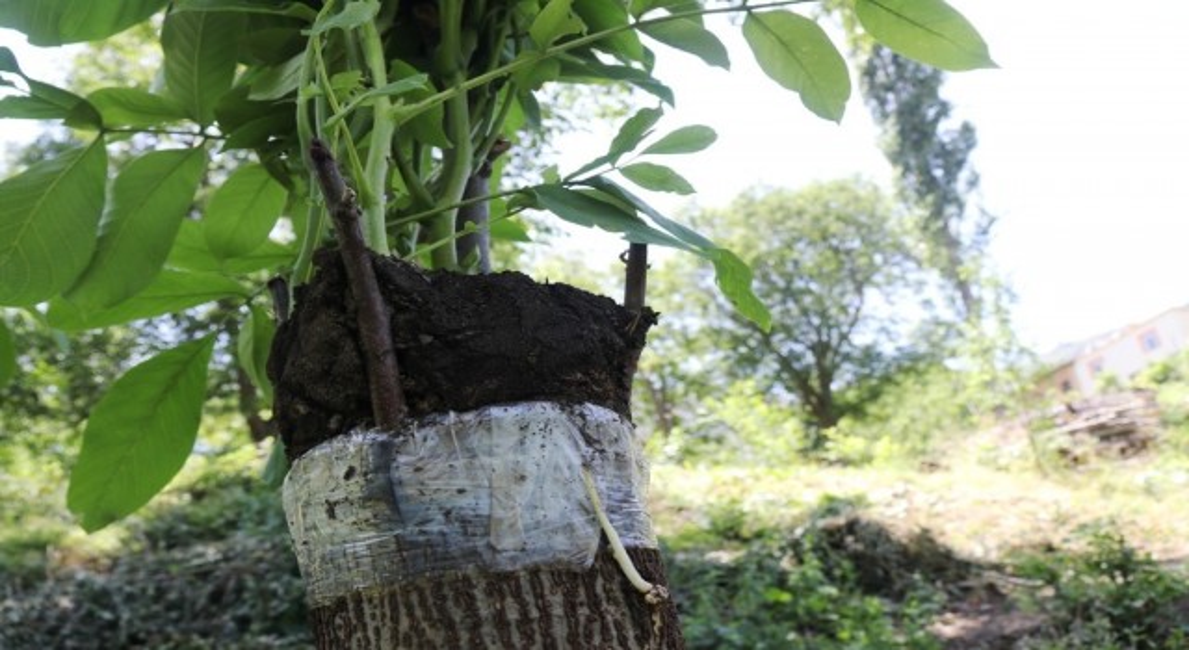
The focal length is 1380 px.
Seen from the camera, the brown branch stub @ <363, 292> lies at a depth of 65 cm.
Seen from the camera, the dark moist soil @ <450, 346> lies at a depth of 67 cm.
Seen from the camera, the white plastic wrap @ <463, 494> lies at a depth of 64 cm.
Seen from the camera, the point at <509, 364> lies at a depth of 67 cm.
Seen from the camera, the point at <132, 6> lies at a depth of 83 cm.
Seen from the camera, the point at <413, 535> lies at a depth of 63 cm.
